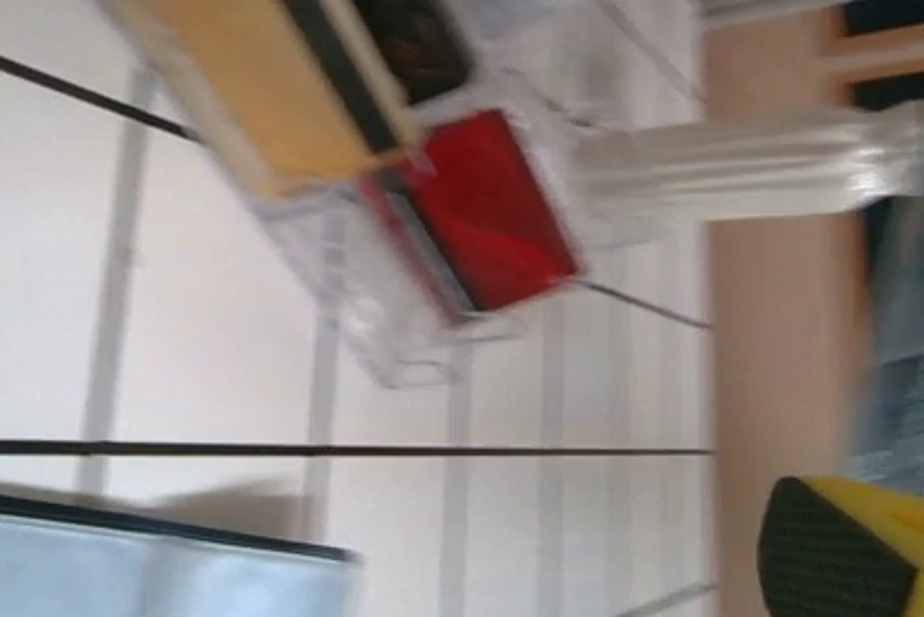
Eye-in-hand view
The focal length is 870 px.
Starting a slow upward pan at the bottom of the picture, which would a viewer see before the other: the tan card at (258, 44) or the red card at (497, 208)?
the red card

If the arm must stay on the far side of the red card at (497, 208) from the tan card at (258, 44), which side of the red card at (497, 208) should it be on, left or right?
right

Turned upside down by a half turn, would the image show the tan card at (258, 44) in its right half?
yes

